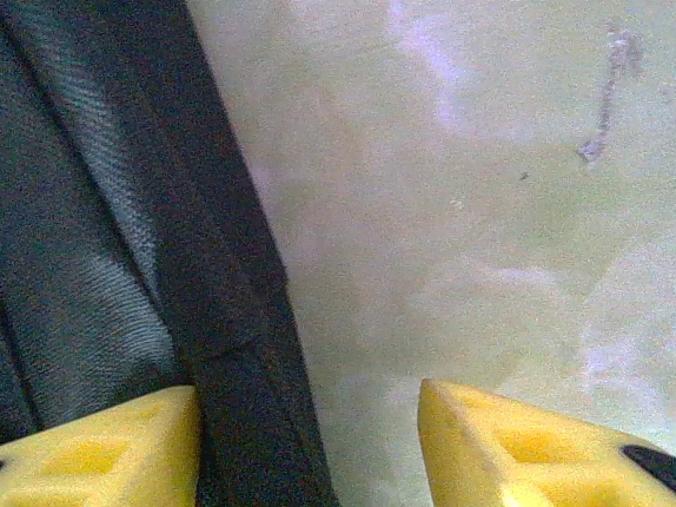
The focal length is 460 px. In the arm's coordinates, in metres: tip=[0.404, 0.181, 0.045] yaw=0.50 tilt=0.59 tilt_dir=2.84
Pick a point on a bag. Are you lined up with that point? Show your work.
Bag: pixel (217, 296)
Spot straight below the gripper: (311, 404)
Gap right in the image: about -0.013 m
Gap up in the image: about 0.023 m
Image right, in the arm's axes = (cos(yaw), sin(yaw)) = (cos(0.50), sin(0.50)) = (0.878, 0.479)
Image up, in the arm's axes = (-sin(yaw), cos(yaw)) = (-0.479, 0.878)
Move = gap right * image right + gap up * image up = -0.013 * (0.878, 0.479) + 0.023 * (-0.479, 0.878) = (-0.022, 0.014) m
Goal = tip + move = (0.404, 0.181) + (-0.022, 0.014) = (0.382, 0.195) m
Distance to move = sqrt((-0.022)^2 + 0.014^2) = 0.026 m
Lined up (within 0.02 m)? 0.026 >= 0.02, so no
